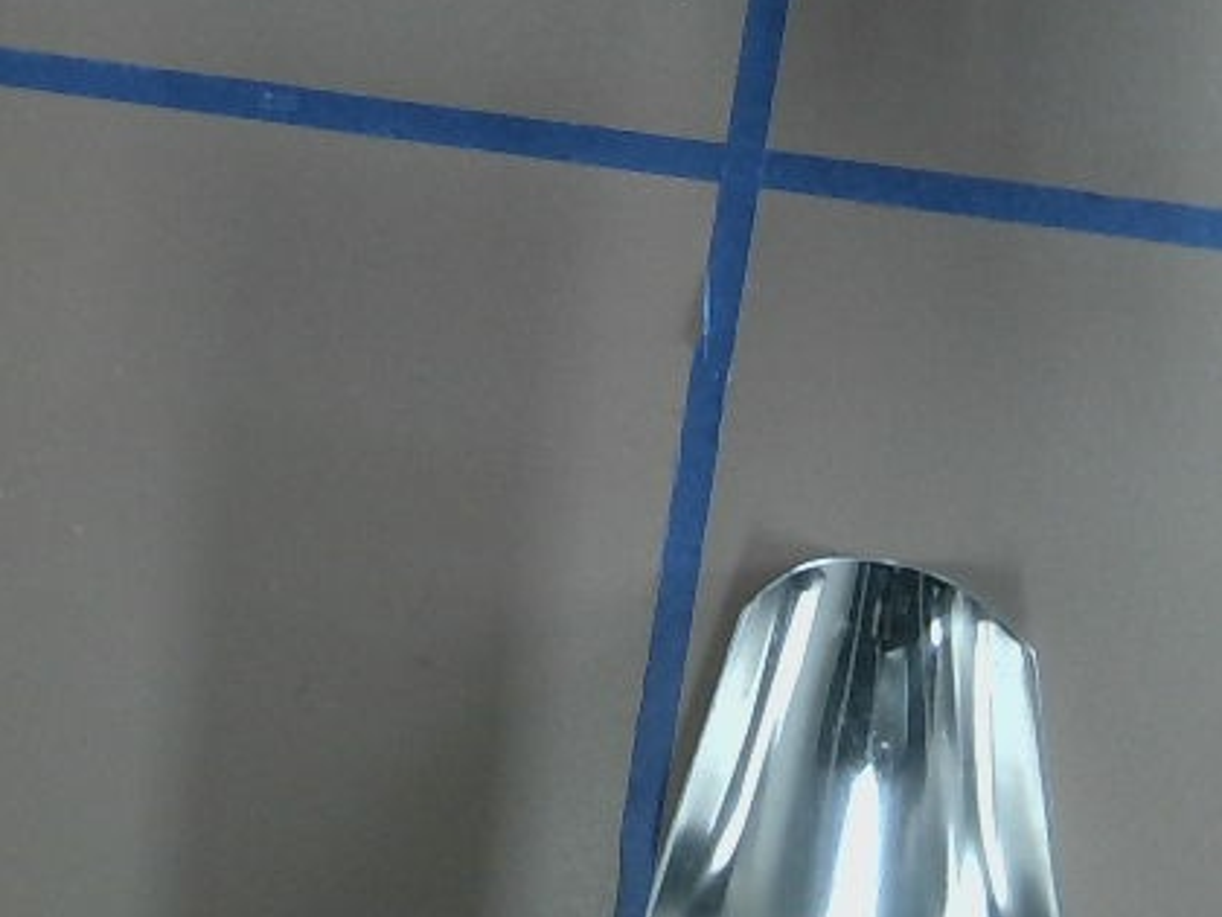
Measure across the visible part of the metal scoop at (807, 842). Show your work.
Real size ≈ 9.2 cm
Endpoints: (667, 842), (1048, 842)
Size in the image = 1048 - 667 = 381 px
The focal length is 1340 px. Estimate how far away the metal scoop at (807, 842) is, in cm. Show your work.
Distance = focal length * real size / size in the image = 1340 * 9.2 / 381 = 32.4 cm
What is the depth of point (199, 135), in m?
0.347
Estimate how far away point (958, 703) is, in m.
0.326
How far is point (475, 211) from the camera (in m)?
0.342
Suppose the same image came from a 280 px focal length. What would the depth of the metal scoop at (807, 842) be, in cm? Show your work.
Distance = focal length * real size / size in the image = 280 * 9.2 / 381 = 6.8 cm
